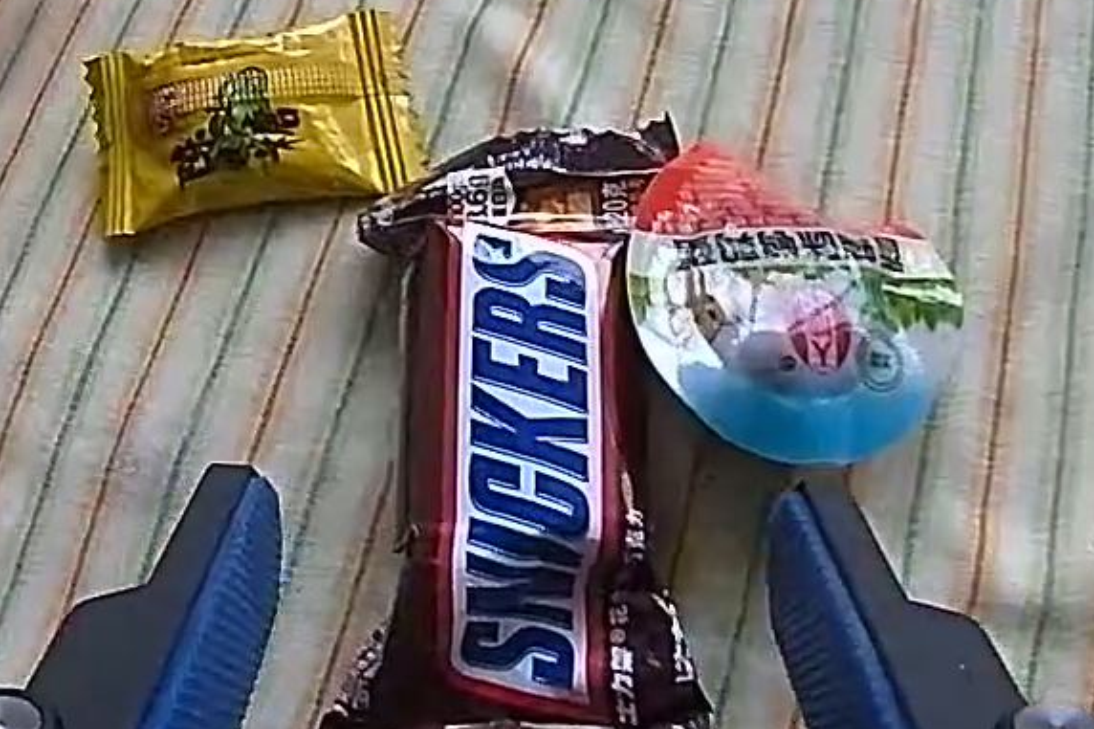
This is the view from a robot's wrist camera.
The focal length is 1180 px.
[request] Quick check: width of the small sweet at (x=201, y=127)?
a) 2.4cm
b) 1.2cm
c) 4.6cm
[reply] a
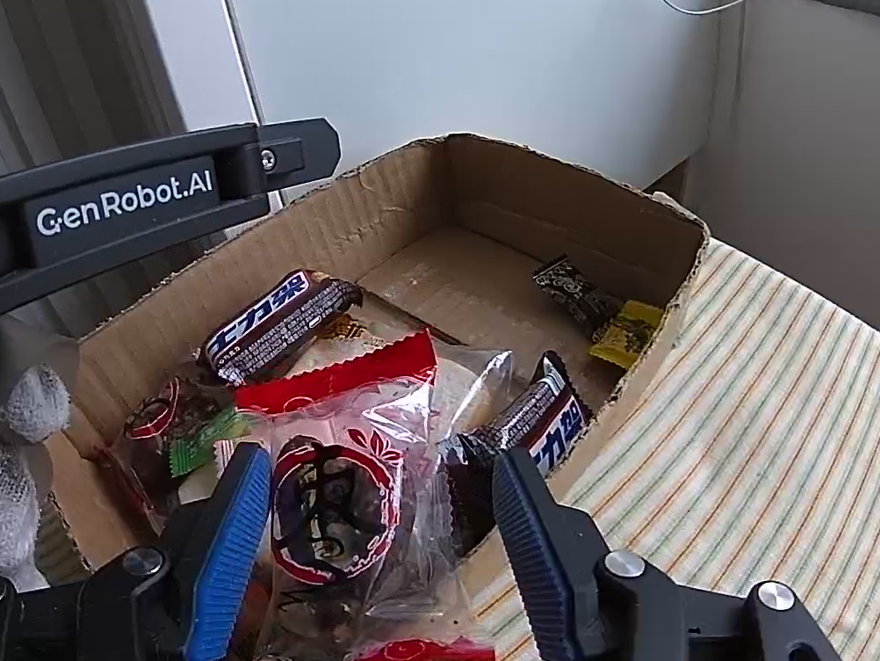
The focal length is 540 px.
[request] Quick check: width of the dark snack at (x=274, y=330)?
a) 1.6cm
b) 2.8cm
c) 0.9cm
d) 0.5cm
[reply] b
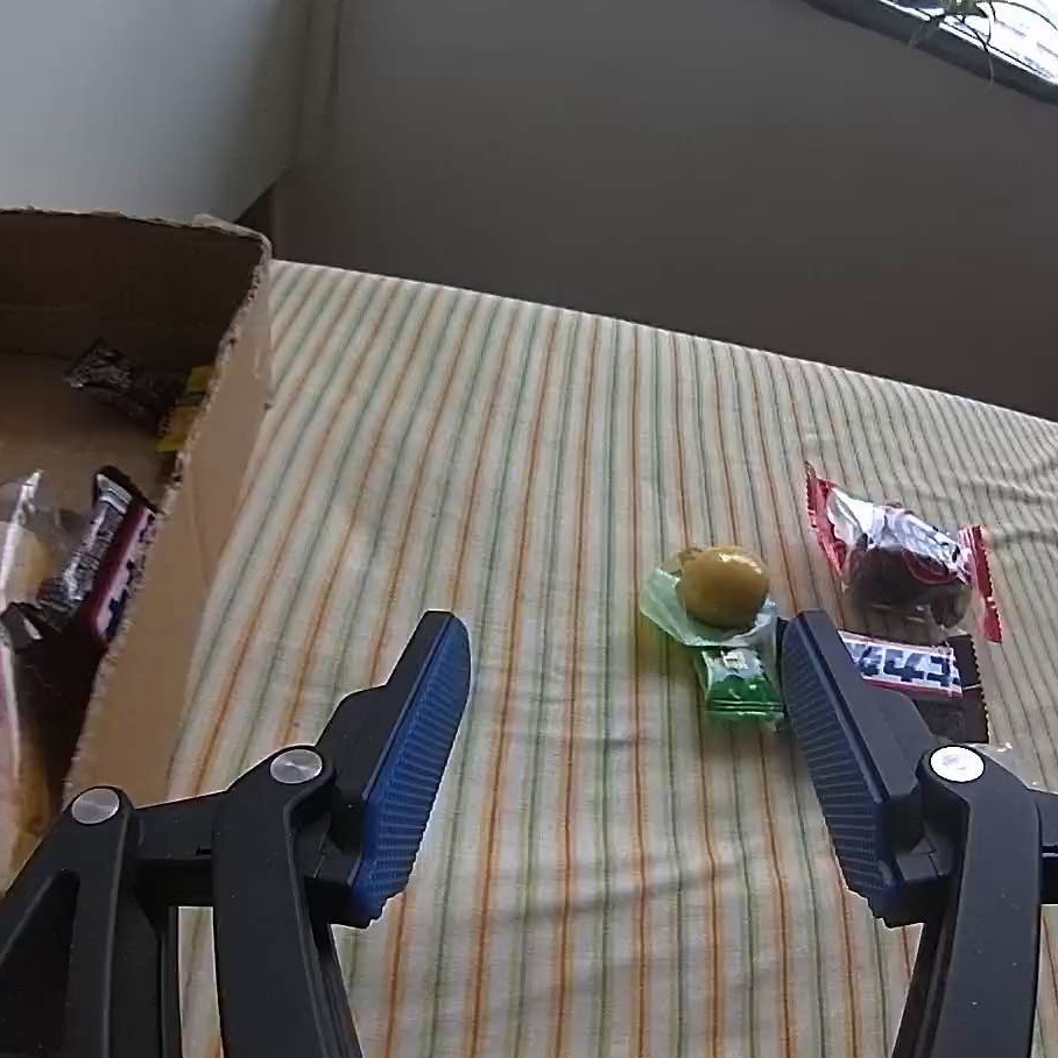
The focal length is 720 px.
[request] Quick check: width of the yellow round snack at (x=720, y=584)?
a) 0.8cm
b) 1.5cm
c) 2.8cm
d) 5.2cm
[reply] c
